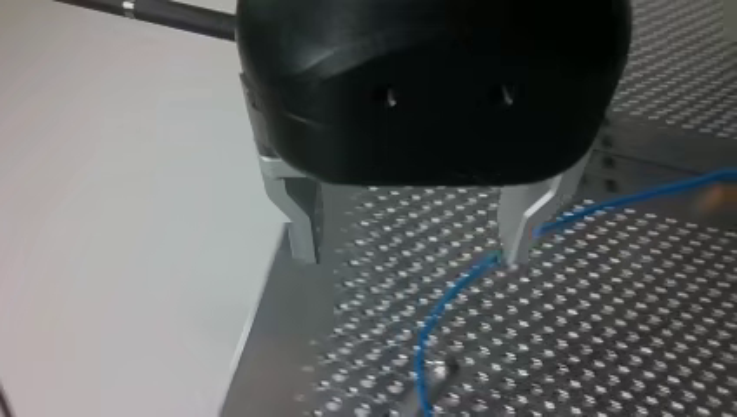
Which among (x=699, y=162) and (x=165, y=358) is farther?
(x=699, y=162)

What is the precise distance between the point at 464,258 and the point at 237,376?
0.203 metres

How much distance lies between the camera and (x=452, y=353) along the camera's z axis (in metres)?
0.392

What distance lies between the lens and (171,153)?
46.7 cm

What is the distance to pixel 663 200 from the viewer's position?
509 mm

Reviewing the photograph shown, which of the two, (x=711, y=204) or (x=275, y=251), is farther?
(x=711, y=204)

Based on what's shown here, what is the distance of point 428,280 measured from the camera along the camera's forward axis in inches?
16.75

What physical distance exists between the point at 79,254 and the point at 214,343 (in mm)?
128

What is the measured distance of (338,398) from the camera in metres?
0.362

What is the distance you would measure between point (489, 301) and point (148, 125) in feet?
1.122

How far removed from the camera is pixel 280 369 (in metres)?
0.367

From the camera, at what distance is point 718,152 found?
0.559m

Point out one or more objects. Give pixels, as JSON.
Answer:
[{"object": "blue cable", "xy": [452, 289]}]

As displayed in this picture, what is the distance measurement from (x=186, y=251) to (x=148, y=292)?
42 millimetres

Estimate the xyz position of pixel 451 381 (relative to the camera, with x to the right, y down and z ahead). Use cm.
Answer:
(5.5, 11.2, 38.0)

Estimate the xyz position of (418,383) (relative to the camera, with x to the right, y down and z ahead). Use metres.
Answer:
(0.031, 0.111, 0.371)

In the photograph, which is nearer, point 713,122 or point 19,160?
point 19,160

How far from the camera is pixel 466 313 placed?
1.352 feet
